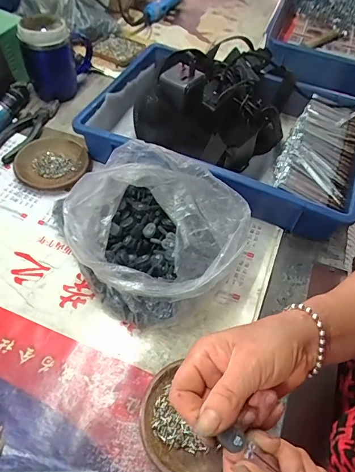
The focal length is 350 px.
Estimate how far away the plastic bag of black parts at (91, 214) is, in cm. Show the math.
Opposite edges: (225, 183), (103, 305)
True size: about 21.7 cm
Size in the image = sqrt((225 - 103)^2 + (305 - 183)^2) = 173 px
Distance = focal length * true size / size in the image = 350 * 21.7 / 173 = 43.9 cm
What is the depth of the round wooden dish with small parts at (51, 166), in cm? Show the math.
Opposite edges: (12, 163), (90, 163)
True size: about 12.6 cm
Size in the image = 90 - 12 = 78 px
Distance = focal length * true size / size in the image = 350 * 12.6 / 78 = 56.5 cm
